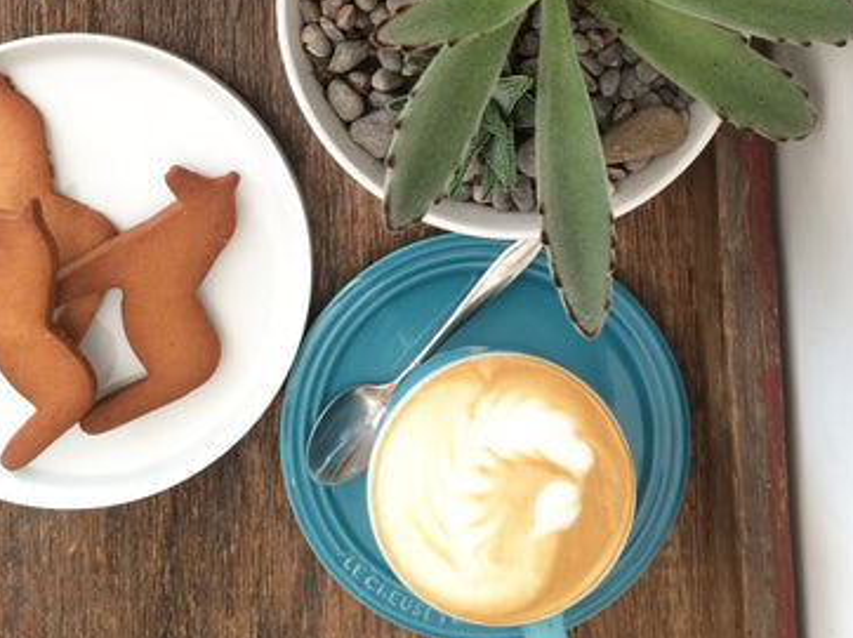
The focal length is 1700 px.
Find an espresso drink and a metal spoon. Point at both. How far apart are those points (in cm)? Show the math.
Espresso drink: pixel (500, 490), depth ≈ 57.0 cm
Metal spoon: pixel (371, 401), depth ≈ 62.7 cm
Difference in the image plane ≈ 5.0 cm
Depth difference = 62.7 - 57.0 = 5.7 cm
Distance = √(difference in the image plane² + depth difference²) = √(5.0² + 5.7²) = 7.6 cm
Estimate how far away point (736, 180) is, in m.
0.628
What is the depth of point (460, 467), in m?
0.574
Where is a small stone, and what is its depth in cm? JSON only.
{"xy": [644, 135], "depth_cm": 56.9}
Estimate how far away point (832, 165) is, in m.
0.581
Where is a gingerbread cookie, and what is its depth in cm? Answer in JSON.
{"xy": [20, 330], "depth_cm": 61.9}
